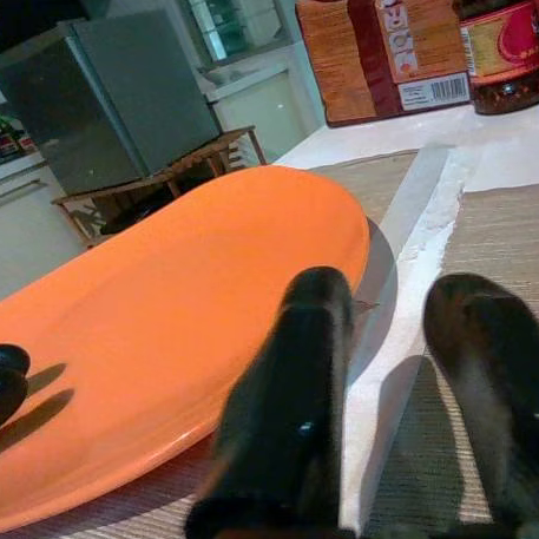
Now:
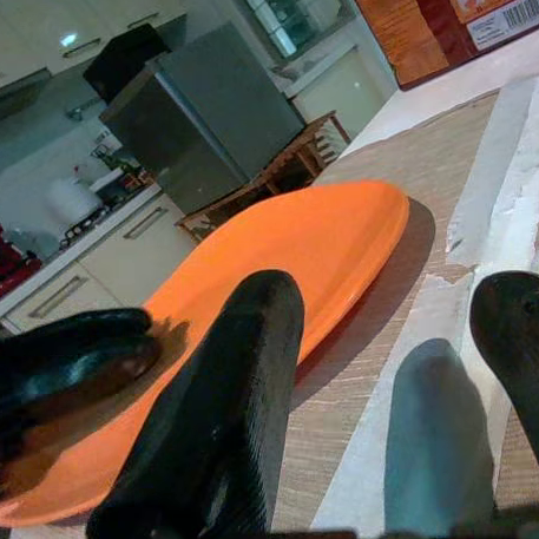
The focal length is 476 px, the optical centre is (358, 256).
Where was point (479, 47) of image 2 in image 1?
[405, 107]
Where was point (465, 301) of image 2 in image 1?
[363, 333]
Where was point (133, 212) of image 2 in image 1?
[4, 178]
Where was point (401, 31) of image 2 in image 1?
[339, 73]
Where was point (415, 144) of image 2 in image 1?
[335, 181]
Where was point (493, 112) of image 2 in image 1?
[410, 169]
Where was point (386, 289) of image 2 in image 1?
hidden
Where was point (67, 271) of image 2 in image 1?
out of view
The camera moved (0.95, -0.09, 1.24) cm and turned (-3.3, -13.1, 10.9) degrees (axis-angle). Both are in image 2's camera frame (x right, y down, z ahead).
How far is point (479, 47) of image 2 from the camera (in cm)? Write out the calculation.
Match in image 1: (405, 107)
Lens distortion: small
With the camera's turn undone = (405, 107) rotated by (3.3, 13.1, -10.9) degrees = (487, 52)
Parallax in x = 487 - 479 = 8 px, too small to triangulate
Depth ~ 40.9 cm
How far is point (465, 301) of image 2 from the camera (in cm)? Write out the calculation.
Match in image 1: (363, 333)
Lens distortion: small
With the camera's turn undone = (363, 333) rotated by (3.3, 13.1, -10.9) degrees = (485, 294)
Parallax in x = 485 - 465 = 20 px
Pixels from centre = 485 - 358 = 127 px
Depth = (focal length * move right - pixels from centre * move ahead) / parallax = (476 * 0.95 - 127 * 1.24) / 20 = (452.2 - 157.48) / 20 = 294.72 / 20 = 14.7 cm
